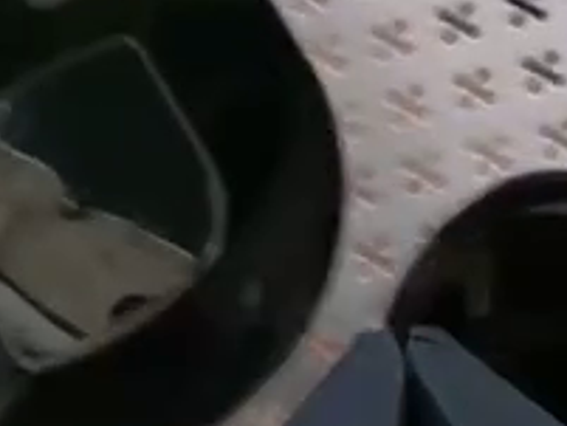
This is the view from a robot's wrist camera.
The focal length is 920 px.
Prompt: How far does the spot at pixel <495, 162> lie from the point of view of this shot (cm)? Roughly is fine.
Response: The camera is separated from the spot at pixel <495, 162> by 15 centimeters.

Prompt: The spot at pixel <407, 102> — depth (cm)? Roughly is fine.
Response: The spot at pixel <407, 102> is at a depth of 15 centimeters.

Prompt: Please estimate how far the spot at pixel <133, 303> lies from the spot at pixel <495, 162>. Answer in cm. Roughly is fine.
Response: As the crow flies, the spot at pixel <133, 303> to the spot at pixel <495, 162> is 6 centimeters.

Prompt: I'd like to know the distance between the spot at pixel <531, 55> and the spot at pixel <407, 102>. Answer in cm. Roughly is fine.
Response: Measured point to point, the spot at pixel <531, 55> and the spot at pixel <407, 102> are 2 centimeters apart.

